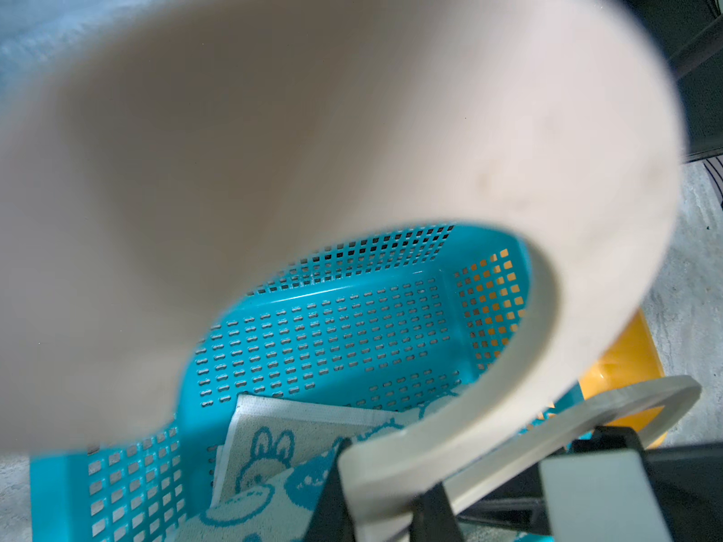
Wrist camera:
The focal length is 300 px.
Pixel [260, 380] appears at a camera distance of 0.30 m.
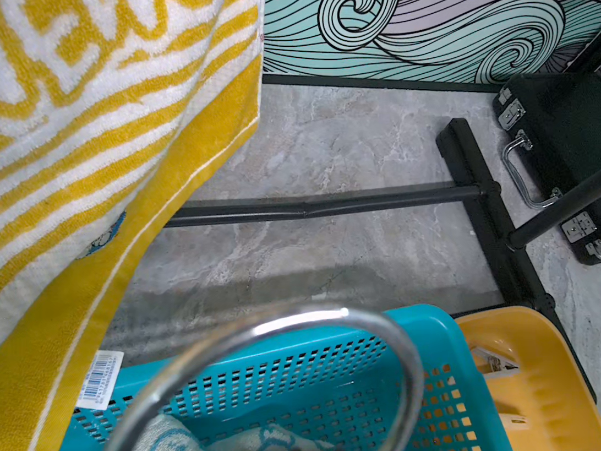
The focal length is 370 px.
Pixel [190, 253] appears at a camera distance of 0.40 m.
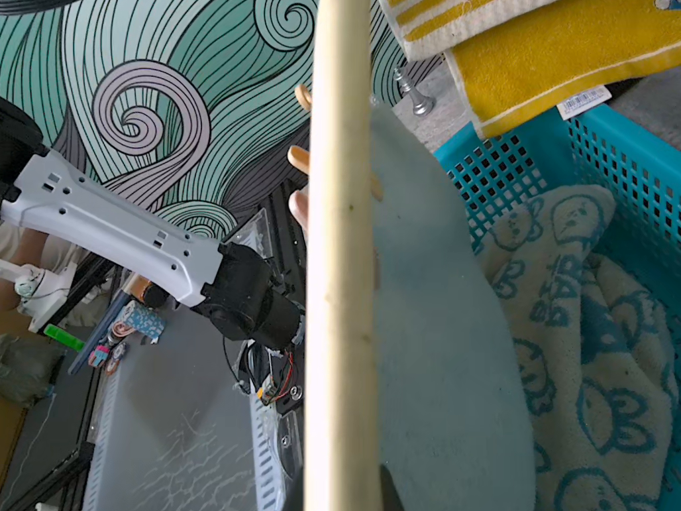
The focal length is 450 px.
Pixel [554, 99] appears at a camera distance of 0.36 m.
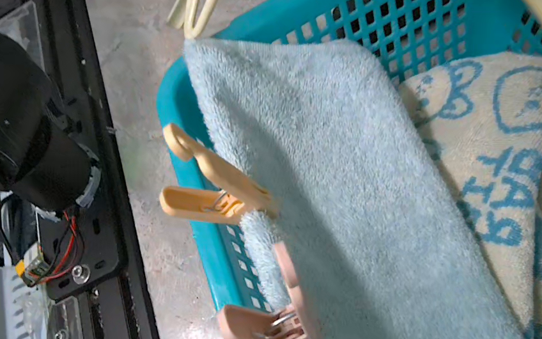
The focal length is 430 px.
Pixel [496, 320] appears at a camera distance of 0.21 m.
